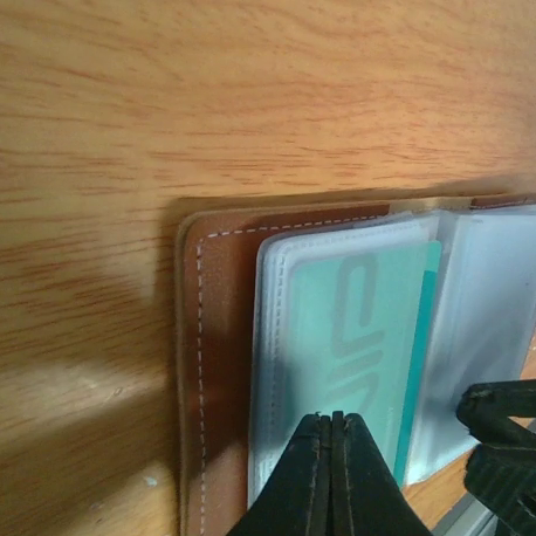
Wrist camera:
Suppose a camera move to centre the teal credit card near [359, 309] is too large. Which side of centre will the teal credit card near [359, 309] end up on, right or left?
[A] right [B] left
Answer:
[B]
Should the camera pan right to bring the teal credit card near [359, 309] to the centre of the shot?
[A] no [B] yes
Answer:
[B]
